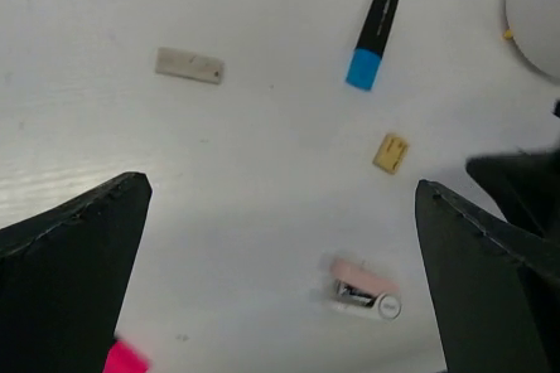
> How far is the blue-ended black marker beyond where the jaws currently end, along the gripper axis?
28.0 centimetres
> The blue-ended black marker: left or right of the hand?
right
